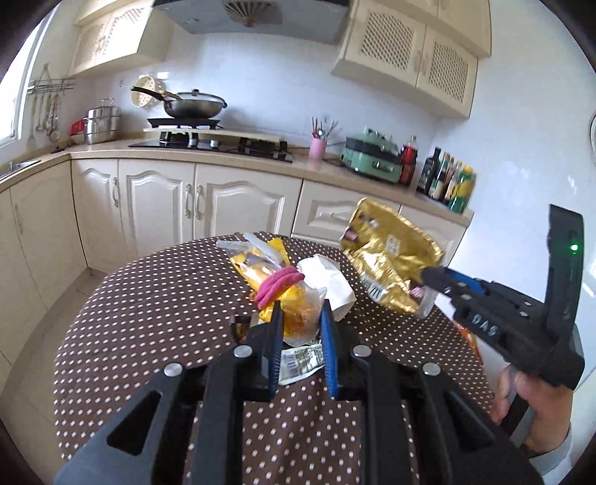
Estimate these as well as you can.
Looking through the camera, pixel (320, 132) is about 44.1 inches away.
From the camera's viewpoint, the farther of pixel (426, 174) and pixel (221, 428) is pixel (426, 174).
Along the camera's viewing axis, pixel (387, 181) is 39.5 inches out.
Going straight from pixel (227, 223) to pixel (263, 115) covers 28.1 inches.
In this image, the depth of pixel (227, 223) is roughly 34.2 inches.
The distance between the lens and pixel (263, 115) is 44.5 inches.
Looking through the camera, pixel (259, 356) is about 3.1 inches away.
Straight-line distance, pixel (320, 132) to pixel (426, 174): 23.5 inches.
